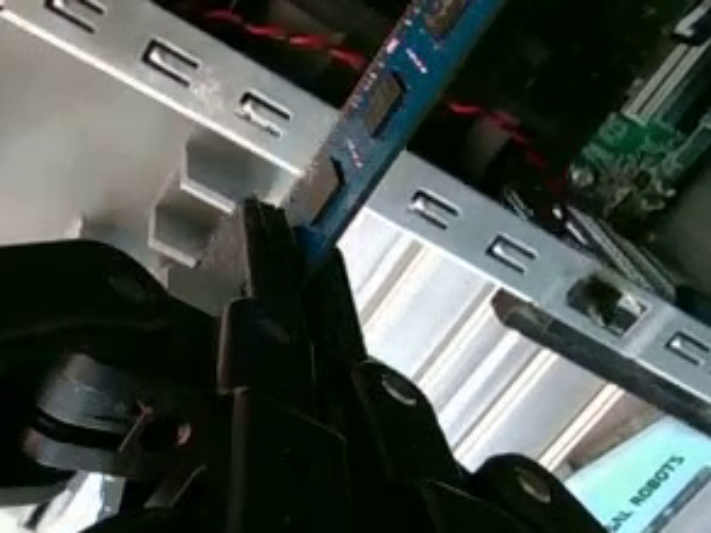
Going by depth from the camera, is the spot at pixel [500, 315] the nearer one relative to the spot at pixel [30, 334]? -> no
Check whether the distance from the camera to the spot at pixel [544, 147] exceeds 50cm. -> no
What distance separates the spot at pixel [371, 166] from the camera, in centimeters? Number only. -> 16.0
